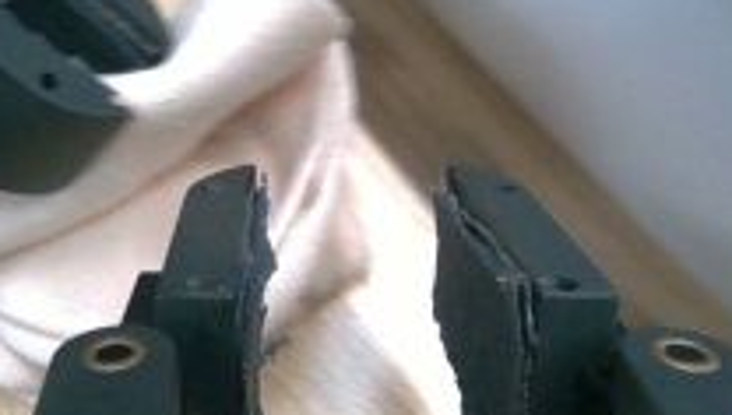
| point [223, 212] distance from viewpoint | 8.5 cm. |
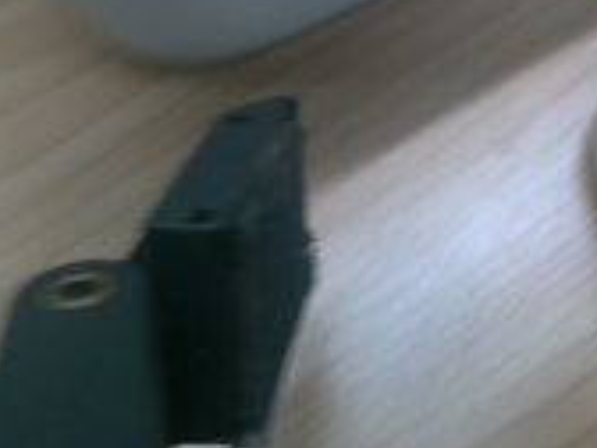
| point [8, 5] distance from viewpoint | 16.6 cm. |
